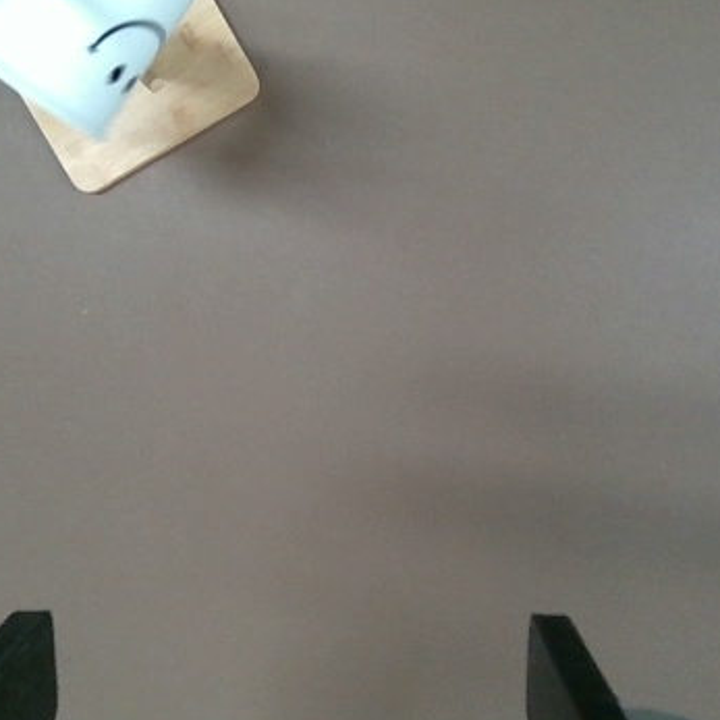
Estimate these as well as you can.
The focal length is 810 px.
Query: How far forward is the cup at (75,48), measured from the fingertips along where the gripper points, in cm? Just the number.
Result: 18.6
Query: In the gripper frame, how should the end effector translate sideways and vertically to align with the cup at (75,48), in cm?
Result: left 10.2, up 17.4
